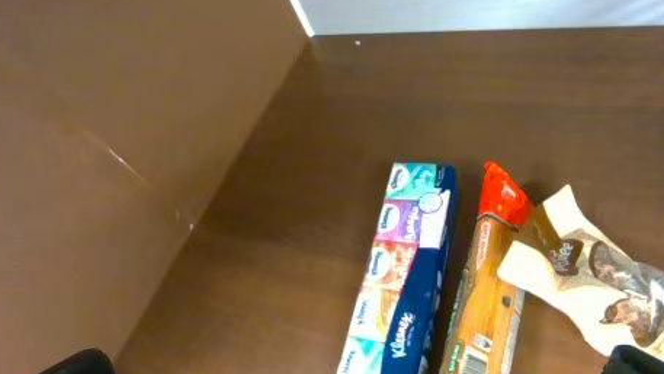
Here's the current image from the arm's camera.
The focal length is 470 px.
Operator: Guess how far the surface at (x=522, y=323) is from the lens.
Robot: 44.6 cm
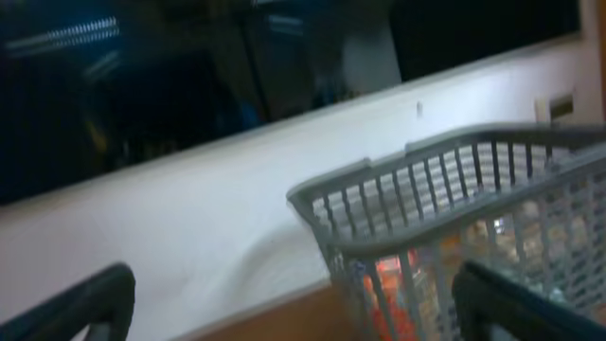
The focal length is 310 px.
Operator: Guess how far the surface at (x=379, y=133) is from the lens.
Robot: 72.4 cm
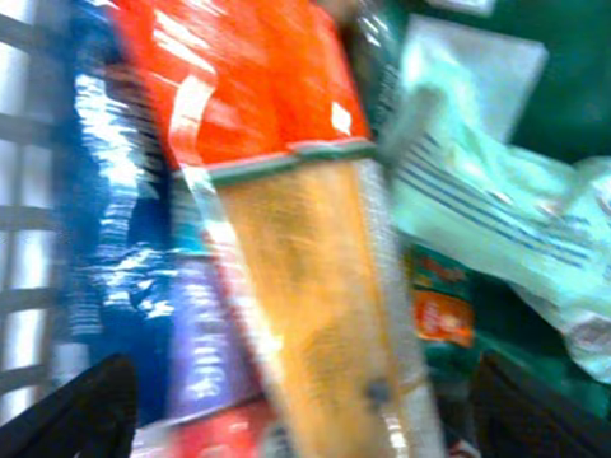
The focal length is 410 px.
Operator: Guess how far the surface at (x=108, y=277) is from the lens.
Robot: 13.6 cm
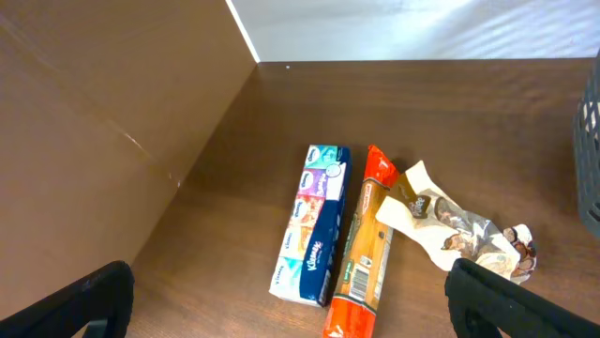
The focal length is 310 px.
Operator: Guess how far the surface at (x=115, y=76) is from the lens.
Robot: 53.0 cm
